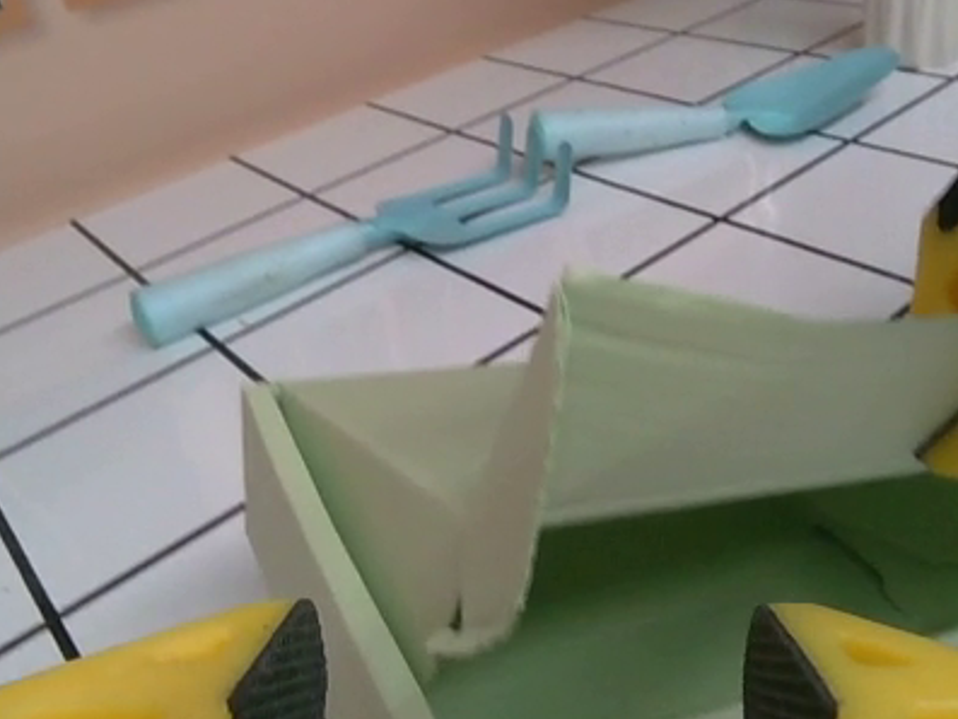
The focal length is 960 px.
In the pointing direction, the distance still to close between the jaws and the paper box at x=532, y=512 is 0.023 metres.
